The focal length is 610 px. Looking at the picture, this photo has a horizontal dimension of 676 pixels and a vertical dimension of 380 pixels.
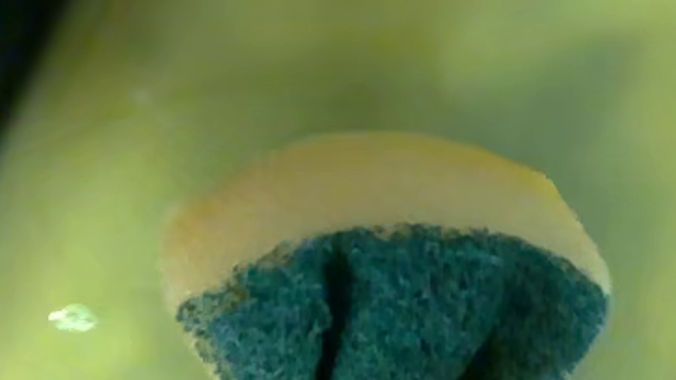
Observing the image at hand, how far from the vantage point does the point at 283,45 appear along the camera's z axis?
4.65 inches

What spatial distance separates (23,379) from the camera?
13.1cm

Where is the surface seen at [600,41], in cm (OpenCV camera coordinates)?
(5.1, -2.9, 11.5)

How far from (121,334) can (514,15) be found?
0.103 m

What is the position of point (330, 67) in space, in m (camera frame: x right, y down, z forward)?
(-0.001, -0.023, 0.118)

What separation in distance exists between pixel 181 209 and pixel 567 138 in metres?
0.078

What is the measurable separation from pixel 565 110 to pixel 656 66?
0.064ft

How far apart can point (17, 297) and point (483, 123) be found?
0.102 m

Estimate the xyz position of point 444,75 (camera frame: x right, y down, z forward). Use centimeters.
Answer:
(2.1, -2.2, 11.8)

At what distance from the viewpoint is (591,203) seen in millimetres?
120

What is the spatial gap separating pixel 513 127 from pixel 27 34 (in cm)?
9.5

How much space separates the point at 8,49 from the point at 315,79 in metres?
0.059

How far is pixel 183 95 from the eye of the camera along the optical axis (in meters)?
0.120

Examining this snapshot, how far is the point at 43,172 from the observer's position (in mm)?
123

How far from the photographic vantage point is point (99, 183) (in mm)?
123

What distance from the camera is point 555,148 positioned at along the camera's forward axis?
0.119m

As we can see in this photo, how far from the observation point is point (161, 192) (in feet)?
0.404

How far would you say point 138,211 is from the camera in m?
0.124
